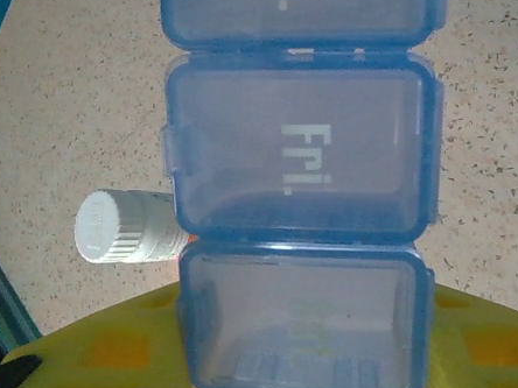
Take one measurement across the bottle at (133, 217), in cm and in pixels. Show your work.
Real size: about 4.1 cm
Edges: (133, 191), (133, 262)
Size in pixels = 262 - 191 = 71 px
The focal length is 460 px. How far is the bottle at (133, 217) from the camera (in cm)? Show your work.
Distance = focal length * real size / size in pixels = 460 * 4.1 / 71 = 26.6 cm
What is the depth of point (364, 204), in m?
0.065
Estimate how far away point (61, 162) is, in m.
0.425
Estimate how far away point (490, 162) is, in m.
0.231
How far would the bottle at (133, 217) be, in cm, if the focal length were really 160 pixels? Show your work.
Distance = focal length * real size / size in pixels = 160 * 4.1 / 71 = 9.2 cm
